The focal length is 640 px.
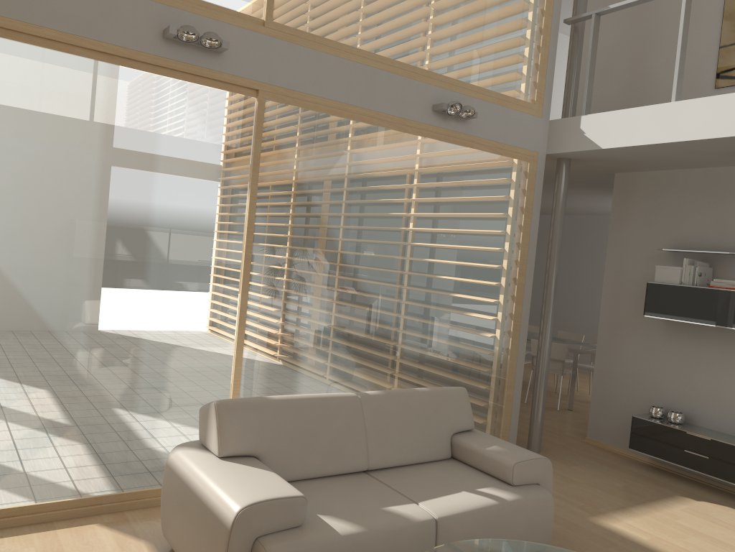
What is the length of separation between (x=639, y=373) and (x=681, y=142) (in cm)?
232

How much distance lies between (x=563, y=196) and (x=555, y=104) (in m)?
4.87

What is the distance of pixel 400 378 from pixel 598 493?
1760 millimetres

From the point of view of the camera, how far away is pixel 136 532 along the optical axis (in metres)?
3.55

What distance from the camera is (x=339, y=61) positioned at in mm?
4399

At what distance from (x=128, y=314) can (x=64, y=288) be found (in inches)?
14.9

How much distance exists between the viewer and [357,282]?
4.63 metres

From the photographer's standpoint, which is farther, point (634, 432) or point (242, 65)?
point (634, 432)

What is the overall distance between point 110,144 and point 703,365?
16.4 feet

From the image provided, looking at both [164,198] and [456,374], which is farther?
[456,374]

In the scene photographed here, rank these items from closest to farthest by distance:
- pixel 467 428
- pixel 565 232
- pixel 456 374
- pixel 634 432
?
pixel 467 428 < pixel 456 374 < pixel 634 432 < pixel 565 232

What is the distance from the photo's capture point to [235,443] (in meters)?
3.22

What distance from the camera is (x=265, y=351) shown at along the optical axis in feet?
14.0

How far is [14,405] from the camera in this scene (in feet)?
11.4

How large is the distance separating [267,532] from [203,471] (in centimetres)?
50

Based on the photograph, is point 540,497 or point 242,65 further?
point 242,65

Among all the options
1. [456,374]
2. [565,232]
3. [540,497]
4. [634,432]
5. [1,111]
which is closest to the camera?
[1,111]

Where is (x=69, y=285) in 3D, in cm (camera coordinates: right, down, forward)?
(-167, 5, 357)

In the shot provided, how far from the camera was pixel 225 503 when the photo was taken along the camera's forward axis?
9.08 feet

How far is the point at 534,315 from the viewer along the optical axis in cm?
1188

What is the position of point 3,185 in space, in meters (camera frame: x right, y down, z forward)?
(-1.91, -0.48, 3.35)

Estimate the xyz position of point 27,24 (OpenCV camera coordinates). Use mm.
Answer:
(-1776, -1311, 3326)

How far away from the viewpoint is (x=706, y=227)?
218 inches
